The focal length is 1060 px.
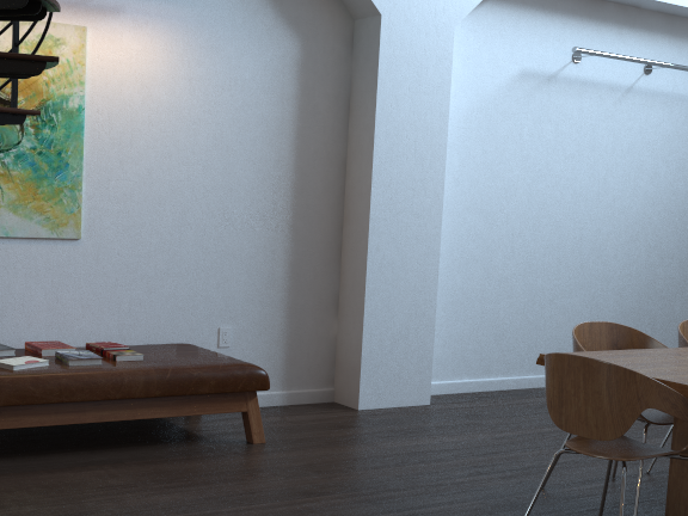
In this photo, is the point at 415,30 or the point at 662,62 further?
the point at 662,62

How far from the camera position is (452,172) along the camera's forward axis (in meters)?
7.60

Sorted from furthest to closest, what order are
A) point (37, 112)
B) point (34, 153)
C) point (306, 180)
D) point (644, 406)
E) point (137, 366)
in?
point (306, 180), point (34, 153), point (137, 366), point (37, 112), point (644, 406)

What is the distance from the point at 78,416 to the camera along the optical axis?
5252mm

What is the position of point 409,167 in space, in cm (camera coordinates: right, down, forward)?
(43, -59, 701)

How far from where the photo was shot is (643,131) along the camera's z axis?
28.4ft

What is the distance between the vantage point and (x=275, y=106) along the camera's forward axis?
22.1 feet

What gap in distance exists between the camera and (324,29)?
691 centimetres

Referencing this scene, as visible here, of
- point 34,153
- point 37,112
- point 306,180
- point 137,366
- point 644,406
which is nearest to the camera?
point 644,406

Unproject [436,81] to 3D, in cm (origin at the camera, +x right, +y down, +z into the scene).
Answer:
(61, -116, 708)

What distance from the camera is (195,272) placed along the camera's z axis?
652 cm

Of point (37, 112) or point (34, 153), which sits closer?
point (37, 112)

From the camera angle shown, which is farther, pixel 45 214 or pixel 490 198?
pixel 490 198

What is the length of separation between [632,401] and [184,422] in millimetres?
3134

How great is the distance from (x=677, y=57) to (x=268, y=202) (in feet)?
13.2

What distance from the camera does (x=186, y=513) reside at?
176 inches

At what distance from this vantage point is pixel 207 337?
21.6 ft

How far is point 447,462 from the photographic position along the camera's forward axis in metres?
5.63

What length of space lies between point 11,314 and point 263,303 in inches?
64.1

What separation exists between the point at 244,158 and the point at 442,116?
140cm

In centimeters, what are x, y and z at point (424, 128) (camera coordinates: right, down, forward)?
(53, -85, 705)

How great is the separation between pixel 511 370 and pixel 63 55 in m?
4.07

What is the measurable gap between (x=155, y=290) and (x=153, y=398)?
1051mm
